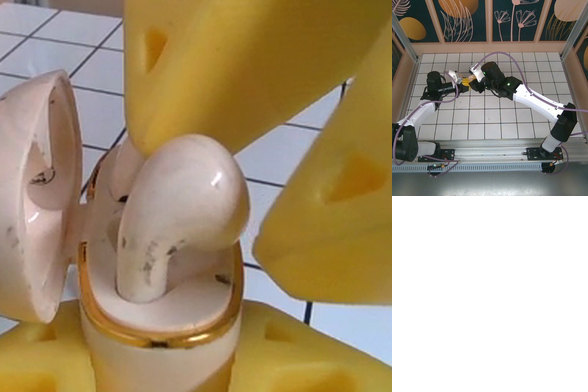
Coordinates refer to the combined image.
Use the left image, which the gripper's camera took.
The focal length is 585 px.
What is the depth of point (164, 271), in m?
0.071
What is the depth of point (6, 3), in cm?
86.9
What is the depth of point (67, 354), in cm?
7.2
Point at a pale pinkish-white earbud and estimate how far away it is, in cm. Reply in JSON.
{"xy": [176, 205], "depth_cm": 6.9}
